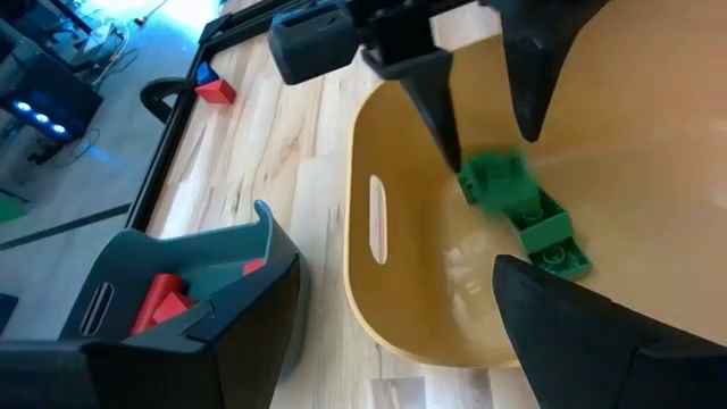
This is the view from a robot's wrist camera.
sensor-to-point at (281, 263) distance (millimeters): 97
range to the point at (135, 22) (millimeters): 3736
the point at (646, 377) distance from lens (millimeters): 55
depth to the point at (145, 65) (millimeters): 3163
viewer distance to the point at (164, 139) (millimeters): 551
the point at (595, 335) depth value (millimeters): 65
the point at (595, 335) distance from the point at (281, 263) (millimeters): 72
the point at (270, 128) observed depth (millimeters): 479
